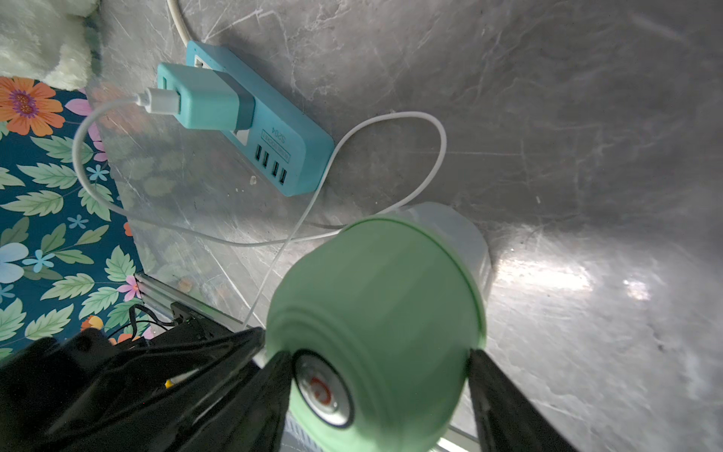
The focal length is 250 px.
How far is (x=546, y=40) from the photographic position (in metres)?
0.117

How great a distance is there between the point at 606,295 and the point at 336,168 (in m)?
0.181

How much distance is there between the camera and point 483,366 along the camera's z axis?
0.083 meters

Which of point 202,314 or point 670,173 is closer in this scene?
point 670,173

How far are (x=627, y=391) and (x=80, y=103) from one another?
0.883 meters

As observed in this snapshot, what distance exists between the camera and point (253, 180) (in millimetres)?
265

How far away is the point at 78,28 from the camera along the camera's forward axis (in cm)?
36.6

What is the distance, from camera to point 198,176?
32.8cm

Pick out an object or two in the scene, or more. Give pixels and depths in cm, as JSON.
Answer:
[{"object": "power strip", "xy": [290, 148], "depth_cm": 18.4}, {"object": "teal adapter", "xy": [207, 102], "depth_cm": 16.8}]

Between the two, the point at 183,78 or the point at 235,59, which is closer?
the point at 183,78

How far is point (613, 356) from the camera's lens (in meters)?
0.133

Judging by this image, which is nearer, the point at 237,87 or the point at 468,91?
the point at 468,91

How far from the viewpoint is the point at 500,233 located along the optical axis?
0.149m

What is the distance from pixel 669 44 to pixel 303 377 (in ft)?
0.604

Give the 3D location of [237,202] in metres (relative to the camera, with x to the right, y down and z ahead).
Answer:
(-0.158, -0.019, 0.293)

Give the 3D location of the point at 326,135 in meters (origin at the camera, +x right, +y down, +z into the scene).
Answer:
(-0.036, -0.061, 0.195)

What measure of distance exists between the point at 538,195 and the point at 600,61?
59mm

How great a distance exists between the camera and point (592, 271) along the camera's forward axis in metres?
0.129
